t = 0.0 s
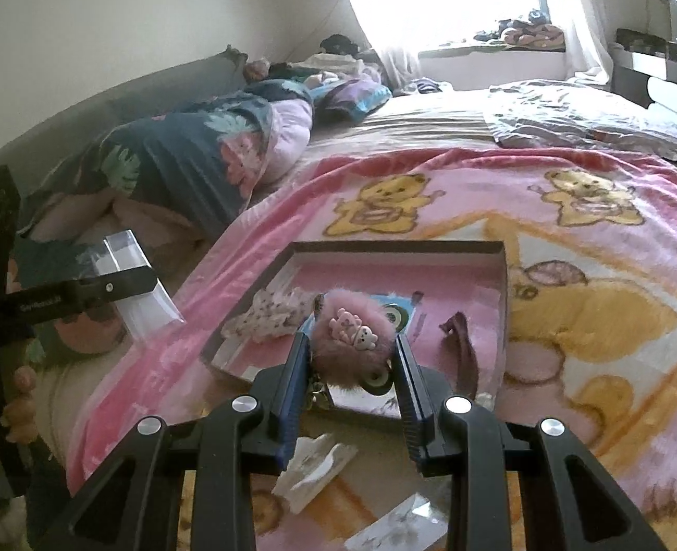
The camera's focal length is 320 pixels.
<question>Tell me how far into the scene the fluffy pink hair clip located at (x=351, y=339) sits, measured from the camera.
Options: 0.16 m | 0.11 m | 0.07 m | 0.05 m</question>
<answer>0.11 m</answer>
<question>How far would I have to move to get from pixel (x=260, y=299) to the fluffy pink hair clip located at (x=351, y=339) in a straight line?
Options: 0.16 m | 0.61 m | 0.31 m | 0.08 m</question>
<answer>0.31 m</answer>
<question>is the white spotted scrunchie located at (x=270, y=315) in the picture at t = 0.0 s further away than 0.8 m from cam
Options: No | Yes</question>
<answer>No</answer>
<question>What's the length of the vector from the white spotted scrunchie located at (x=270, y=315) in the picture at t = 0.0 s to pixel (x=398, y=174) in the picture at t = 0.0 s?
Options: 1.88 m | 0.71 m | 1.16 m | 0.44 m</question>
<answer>0.44 m</answer>
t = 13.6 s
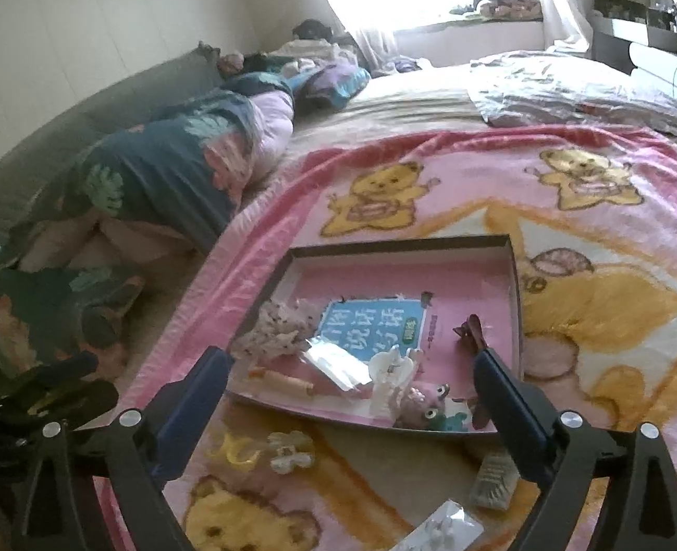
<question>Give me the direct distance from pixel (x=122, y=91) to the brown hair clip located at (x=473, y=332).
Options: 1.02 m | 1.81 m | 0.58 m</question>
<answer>1.81 m</answer>
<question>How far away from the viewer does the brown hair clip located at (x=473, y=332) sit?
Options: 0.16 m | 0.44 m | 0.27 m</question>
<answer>0.27 m</answer>
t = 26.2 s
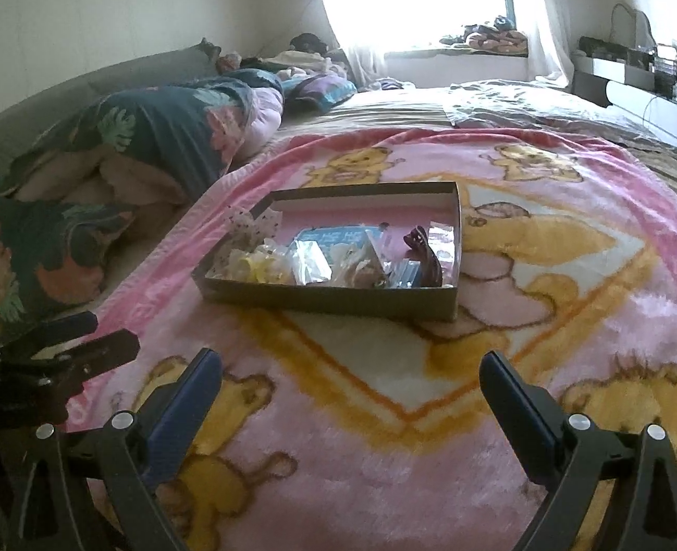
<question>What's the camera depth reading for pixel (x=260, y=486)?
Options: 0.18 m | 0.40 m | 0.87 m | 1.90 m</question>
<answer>0.18 m</answer>
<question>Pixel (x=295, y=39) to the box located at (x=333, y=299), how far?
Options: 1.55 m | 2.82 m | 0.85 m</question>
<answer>2.82 m</answer>
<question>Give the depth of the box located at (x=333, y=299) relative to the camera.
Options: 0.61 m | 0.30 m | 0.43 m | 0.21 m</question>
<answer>0.30 m</answer>
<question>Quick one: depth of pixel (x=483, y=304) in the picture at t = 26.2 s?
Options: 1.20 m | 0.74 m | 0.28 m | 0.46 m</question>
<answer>0.28 m</answer>
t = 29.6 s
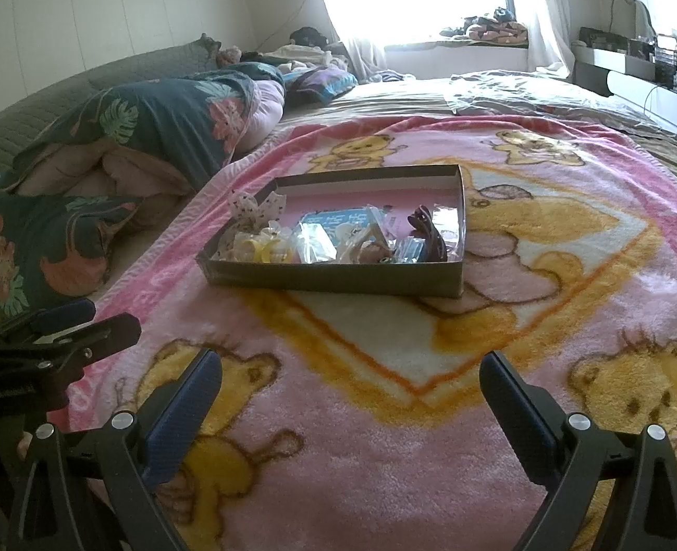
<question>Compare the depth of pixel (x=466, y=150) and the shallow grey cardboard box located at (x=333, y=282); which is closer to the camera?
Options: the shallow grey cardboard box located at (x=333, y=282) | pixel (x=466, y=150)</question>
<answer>the shallow grey cardboard box located at (x=333, y=282)</answer>
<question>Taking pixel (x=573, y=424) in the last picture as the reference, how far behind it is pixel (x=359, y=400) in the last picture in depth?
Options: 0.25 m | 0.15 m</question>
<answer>0.15 m</answer>
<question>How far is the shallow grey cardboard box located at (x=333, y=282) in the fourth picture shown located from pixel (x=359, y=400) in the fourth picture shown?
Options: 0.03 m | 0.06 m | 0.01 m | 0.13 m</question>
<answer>0.13 m</answer>
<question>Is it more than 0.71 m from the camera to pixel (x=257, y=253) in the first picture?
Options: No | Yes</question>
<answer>No</answer>
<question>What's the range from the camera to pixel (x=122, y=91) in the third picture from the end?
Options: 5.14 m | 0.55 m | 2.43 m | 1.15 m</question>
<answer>1.15 m</answer>
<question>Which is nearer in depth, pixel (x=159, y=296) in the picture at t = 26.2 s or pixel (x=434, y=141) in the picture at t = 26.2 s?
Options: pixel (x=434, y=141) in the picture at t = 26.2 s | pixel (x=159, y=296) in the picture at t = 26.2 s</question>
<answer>pixel (x=159, y=296) in the picture at t = 26.2 s</answer>
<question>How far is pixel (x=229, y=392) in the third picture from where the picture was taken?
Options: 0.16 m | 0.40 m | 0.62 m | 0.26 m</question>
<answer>0.26 m</answer>
